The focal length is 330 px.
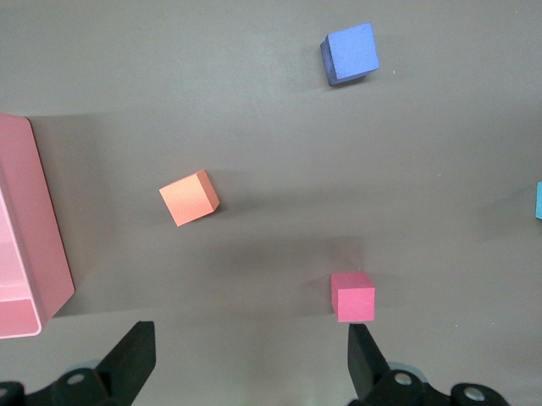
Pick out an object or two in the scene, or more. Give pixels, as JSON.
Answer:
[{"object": "blue blocks", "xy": [539, 200]}]

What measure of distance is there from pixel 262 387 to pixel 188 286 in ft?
0.81

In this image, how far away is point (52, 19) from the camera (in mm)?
469

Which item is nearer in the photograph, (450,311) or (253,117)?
(253,117)

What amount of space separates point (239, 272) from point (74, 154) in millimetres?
326

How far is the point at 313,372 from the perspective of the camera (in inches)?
24.22

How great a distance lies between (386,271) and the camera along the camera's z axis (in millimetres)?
568

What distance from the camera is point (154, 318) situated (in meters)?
0.58

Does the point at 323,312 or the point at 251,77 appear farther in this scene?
the point at 323,312

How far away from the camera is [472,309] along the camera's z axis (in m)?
0.59

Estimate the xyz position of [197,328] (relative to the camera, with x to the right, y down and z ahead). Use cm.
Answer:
(-13.7, 22.0, 59.0)

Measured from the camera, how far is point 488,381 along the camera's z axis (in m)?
0.62

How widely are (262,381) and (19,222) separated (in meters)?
0.48

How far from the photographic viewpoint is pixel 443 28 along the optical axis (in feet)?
1.57

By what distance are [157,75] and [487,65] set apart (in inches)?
19.57

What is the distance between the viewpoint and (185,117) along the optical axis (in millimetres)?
504

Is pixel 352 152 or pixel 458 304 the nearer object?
pixel 352 152

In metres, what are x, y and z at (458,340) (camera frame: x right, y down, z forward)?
(0.342, 0.248, 0.602)
